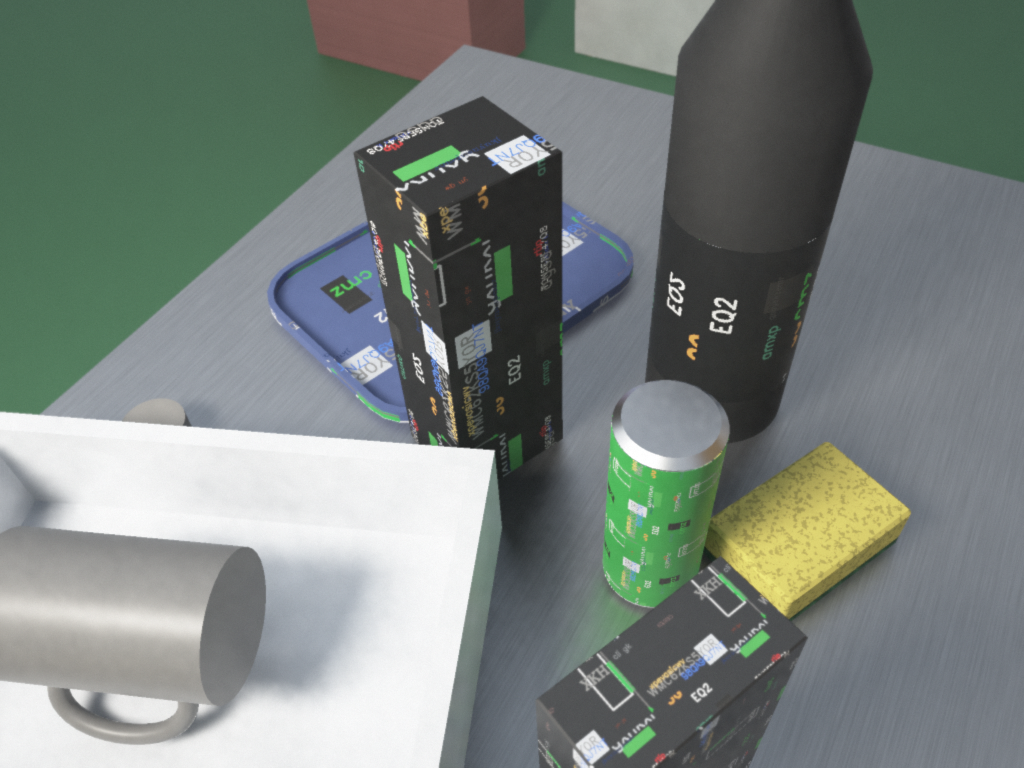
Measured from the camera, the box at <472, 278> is 422 millimetres away.
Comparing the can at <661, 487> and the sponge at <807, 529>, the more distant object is the sponge.
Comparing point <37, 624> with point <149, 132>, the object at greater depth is point <149, 132>.
